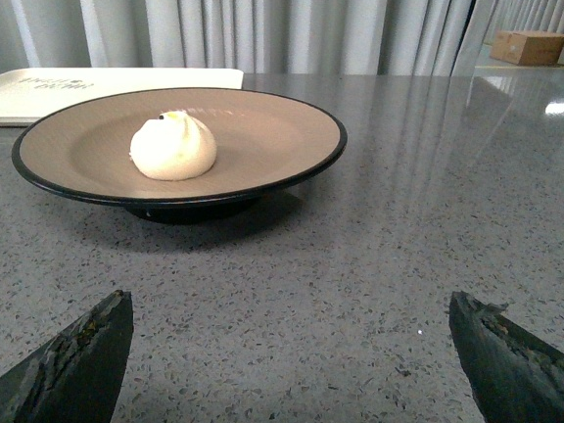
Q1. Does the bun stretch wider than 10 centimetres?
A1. no

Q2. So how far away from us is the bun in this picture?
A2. about 24.5 centimetres

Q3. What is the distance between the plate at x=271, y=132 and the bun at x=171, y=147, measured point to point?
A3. about 10.5 centimetres

